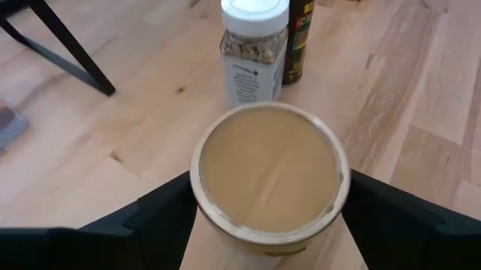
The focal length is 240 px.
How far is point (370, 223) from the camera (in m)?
0.07
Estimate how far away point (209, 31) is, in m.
0.31
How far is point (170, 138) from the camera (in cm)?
23.2
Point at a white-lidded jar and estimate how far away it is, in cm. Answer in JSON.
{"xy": [254, 18], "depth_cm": 14.7}
